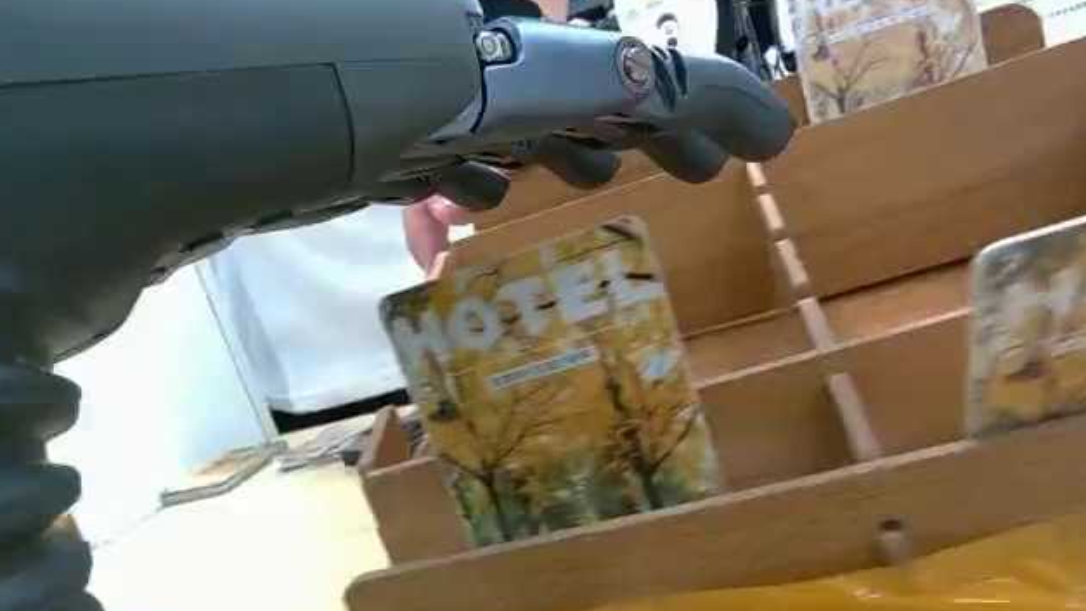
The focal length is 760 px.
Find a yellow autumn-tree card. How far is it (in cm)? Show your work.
Pixel: (536, 343)
Edge pixels: (426, 431), (682, 351)
Span in the image = √((682 - 426)² + (431 - 351)²) = 268 px
True span ≈ 5.4 cm
Depth = focal length · true span / span in the image = 760 · 5.4 / 268 = 15.3 cm
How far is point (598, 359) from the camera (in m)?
0.14
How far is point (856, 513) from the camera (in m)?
0.12
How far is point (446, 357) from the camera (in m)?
0.15
